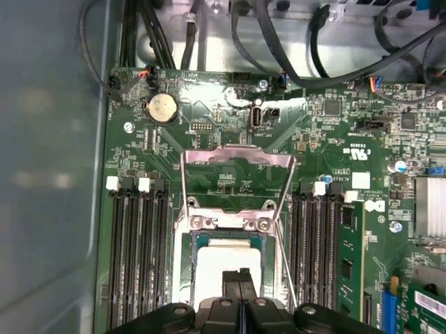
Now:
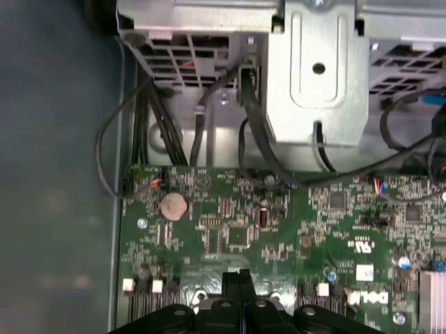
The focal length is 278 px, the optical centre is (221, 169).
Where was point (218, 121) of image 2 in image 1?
[210, 33]
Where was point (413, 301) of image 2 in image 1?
[409, 210]
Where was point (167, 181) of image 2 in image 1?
[156, 84]
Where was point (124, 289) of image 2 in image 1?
[108, 188]
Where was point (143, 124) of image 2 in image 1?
[131, 33]
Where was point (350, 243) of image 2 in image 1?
[345, 150]
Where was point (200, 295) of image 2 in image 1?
[190, 203]
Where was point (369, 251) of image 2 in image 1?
[365, 158]
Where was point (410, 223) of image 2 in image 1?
[405, 130]
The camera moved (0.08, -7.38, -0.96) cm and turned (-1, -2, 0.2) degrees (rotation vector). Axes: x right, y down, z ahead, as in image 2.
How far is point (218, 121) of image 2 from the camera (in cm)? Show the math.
Match in image 1: (210, 33)
Lens distortion: small
With the camera's turn undone = (210, 33) rotated by (1, 2, -0.2) degrees = (219, 27)
Disparity in y = 27 - 121 = -94 px
Pixels from centre = 27 - 169 = -142 px
Depth = (focal length × move down - pixels from centre × move ahead) / disparity = (278 × (-7.38) - (-142) × (-0.96)) / (-94) = (-2051.64 - 136.32) / (-94) = -2187.96 / (-94) = 23.3 cm
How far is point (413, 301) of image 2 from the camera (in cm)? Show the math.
Match in image 1: (409, 210)
Lens distortion: small
With the camera's turn undone = (409, 210) rotated by (1, 2, -0.2) degrees = (423, 205)
Disparity in y = 205 - 301 = -96 px
Pixels from centre = 205 - 169 = 36 px
Depth = (focal length × move down - pixels from centre × move ahead) / disparity = (278 × (-7.38) - 36 × (-0.96)) / (-96) = (-2051.64 - (-34.56)) / (-96) = -2017.08 / (-96) = 21.0 cm
